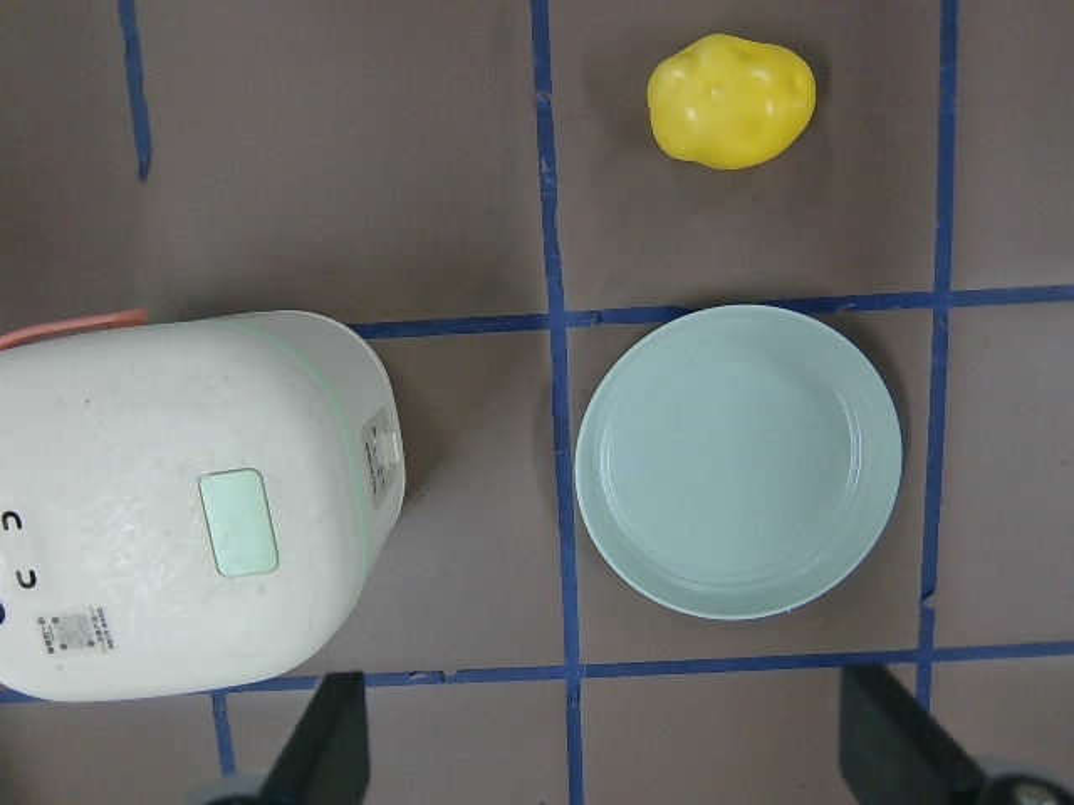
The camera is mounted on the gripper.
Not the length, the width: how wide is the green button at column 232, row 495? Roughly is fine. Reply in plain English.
The width across the green button at column 232, row 495 works out to 25 millimeters.
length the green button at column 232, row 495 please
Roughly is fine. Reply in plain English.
In real life, the green button at column 232, row 495 is about 44 millimeters long.
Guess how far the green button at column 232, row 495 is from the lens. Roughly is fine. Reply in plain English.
Along the camera's viewing axis, the green button at column 232, row 495 is 318 millimeters out.
